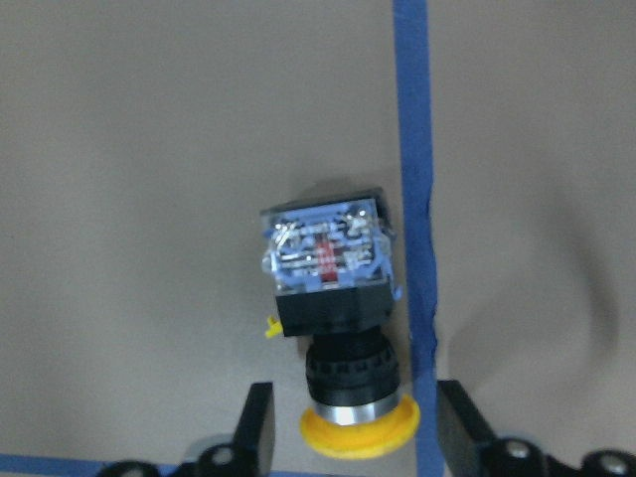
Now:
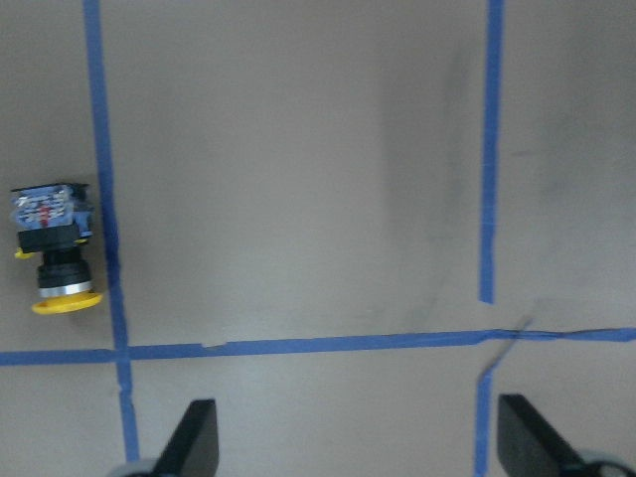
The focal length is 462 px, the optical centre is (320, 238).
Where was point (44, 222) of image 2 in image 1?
[330, 277]
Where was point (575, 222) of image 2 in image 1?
out of view
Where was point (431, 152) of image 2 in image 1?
out of view
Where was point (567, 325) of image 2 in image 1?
out of view
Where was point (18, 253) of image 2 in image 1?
[270, 333]
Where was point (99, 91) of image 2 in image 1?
out of view
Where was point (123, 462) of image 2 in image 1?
out of view
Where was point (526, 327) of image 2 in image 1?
out of view
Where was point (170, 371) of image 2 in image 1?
out of view
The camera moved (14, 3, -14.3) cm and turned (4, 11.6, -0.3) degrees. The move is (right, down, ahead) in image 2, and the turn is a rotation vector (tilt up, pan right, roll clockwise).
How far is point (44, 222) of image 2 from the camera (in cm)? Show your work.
Same point in image 1: (330, 277)
Lens distortion: small
Corrected for the turn = (330, 277) rotated by (-4, -11.6, 0.3) degrees = (235, 311)
Disparity in x = 235 - 44 = 191 px
Pixels from centre = 235 - 320 = -85 px
Depth = (focal length × move right - pixels from centre × move ahead) / disparity = (462 × 14 - (-85) × (-14.3)) / 191 = (6468 - 1215.5) / 191 = 5252.5 / 191 = 27.5 cm
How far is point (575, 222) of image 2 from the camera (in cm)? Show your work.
Same point in image 1: out of view, so can't triangulate
Depth ≈ 29.9 cm
